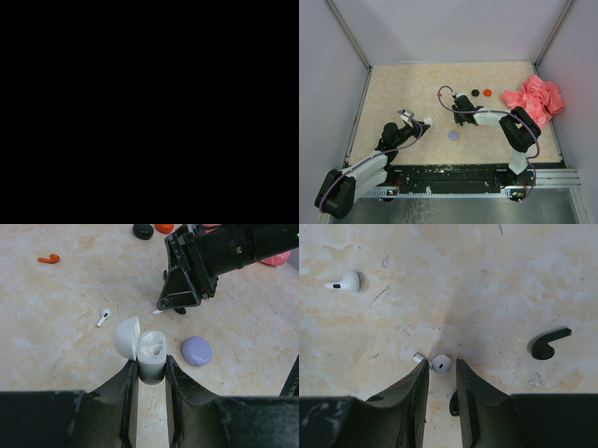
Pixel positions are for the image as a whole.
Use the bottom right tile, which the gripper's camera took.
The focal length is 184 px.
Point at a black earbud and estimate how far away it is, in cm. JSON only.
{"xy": [546, 346], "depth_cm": 13.2}
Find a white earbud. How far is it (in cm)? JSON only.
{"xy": [440, 364], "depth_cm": 15.1}
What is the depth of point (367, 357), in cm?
16.6
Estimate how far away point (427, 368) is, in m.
0.127
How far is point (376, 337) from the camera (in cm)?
16.1
